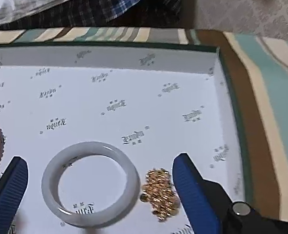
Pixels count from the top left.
**How far is the surface at (278, 3) from the surface at (130, 205)? (in cm) Number only.**
76.4

**Distance from camera to the surface at (82, 61): does it exceed 17 centimetres?**
Yes

**How far does the camera sit from the surface at (278, 3)? (in cm) Number only.**
63.9

**How far is the surface at (133, 177) from where the picture was taken? (in cm) Number only.**
18.0

**Tell me which of the surface at (199, 95) and the surface at (124, 207) is more distant from the lens.**
surface at (199, 95)

**Which one is deeper in the image, the surface at (130, 205) or the surface at (283, 35)?**
surface at (283, 35)

**Measure the straight-line distance from the surface at (283, 35) to the surface at (199, 95). (in cm) Number only.**
64.5

**Estimate the true distance between the surface at (124, 207) and the surface at (133, 177). (in cm) Number only.**
2.4

